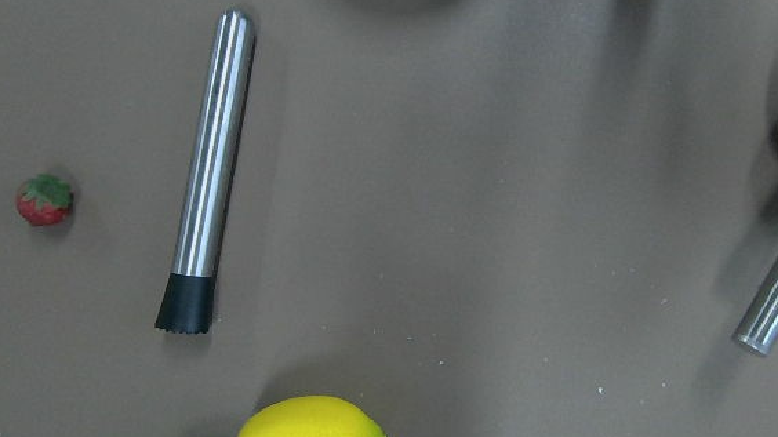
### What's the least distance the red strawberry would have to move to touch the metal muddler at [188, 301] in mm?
81mm

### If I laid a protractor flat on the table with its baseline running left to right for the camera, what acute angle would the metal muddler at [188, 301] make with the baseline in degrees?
82 deg

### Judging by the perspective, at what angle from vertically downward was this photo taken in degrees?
10 deg

